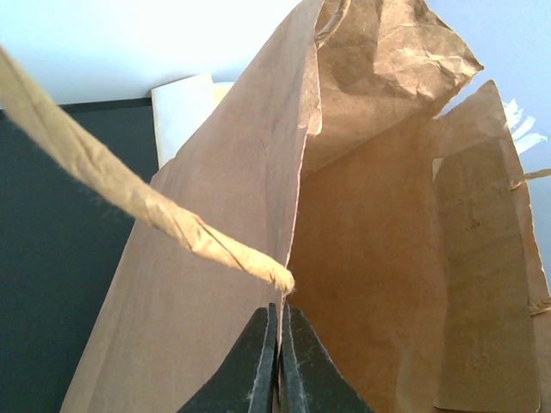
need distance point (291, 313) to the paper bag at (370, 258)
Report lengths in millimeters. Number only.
176
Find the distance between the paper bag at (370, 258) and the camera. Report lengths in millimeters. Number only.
247
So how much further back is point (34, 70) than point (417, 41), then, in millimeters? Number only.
270
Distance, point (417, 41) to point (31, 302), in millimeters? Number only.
394
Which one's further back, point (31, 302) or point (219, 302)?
point (31, 302)
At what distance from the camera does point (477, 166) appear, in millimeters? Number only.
199
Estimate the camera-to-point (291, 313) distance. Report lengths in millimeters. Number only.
85
